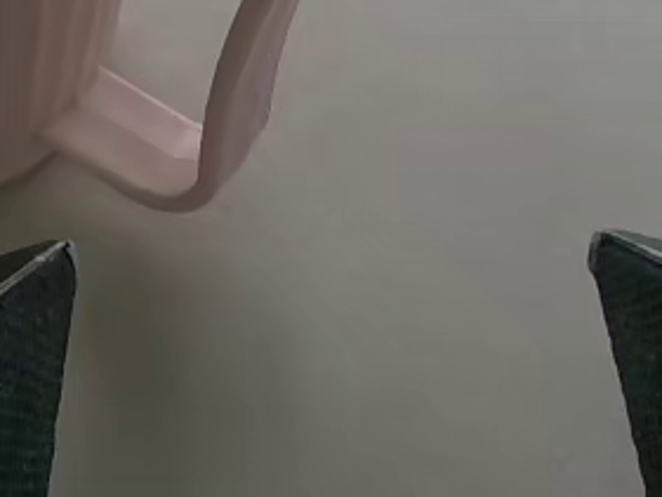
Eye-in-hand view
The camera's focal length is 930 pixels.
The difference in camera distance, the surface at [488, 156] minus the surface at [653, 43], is -3.9 cm.
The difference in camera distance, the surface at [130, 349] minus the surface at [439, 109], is -4.6 cm.
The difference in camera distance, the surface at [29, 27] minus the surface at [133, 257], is -3.0 cm.
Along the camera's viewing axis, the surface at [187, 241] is 14.8 cm out.
